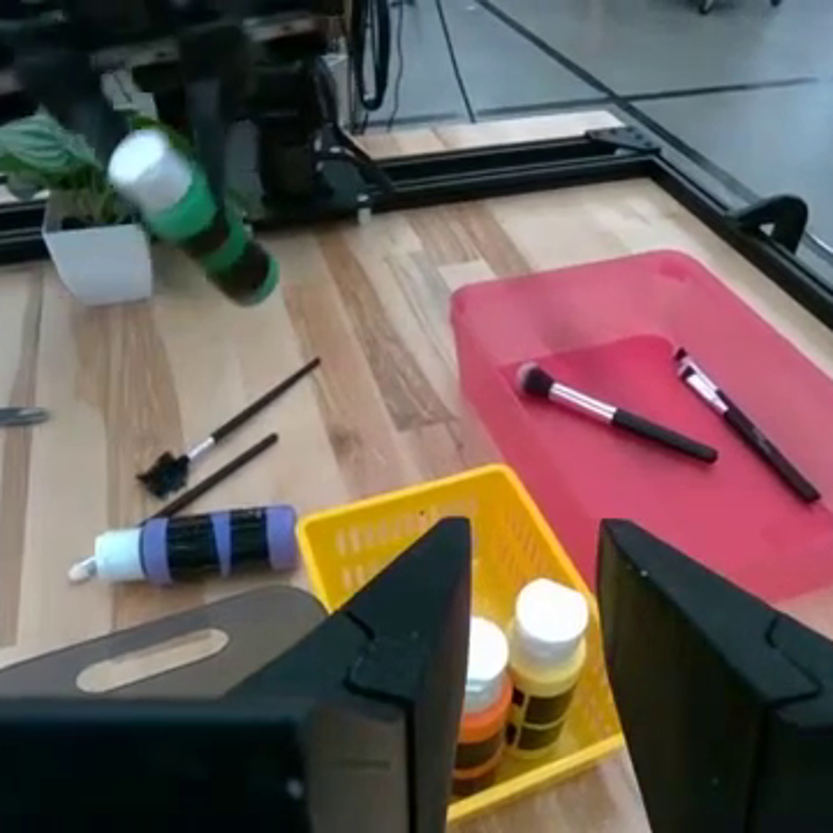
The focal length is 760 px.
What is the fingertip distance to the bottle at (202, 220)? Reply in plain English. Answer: It measures 11.6 in.
